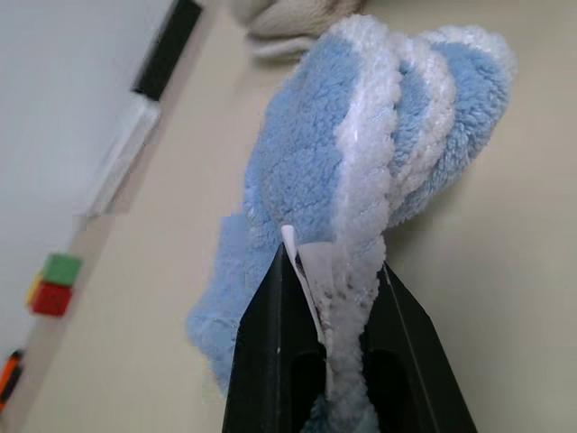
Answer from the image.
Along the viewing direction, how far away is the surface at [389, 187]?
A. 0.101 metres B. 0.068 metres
B
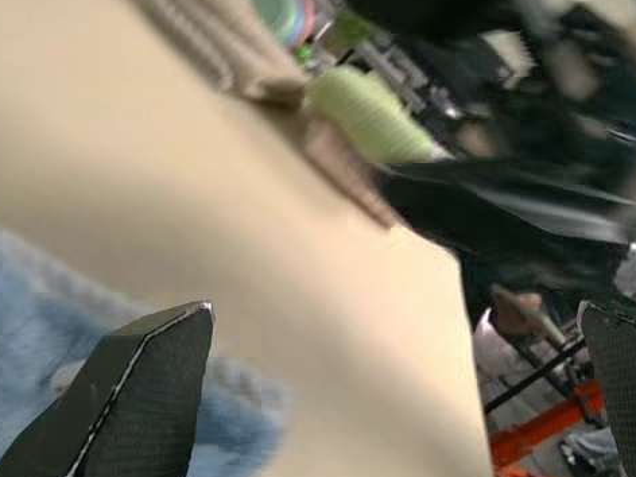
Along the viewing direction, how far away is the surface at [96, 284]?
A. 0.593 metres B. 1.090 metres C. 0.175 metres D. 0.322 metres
C
